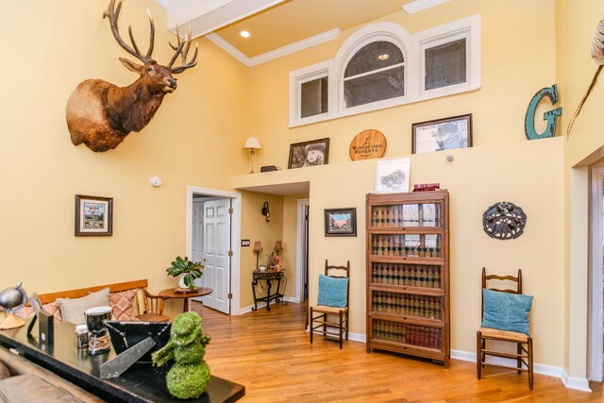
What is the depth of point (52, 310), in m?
3.105
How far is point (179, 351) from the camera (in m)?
1.155
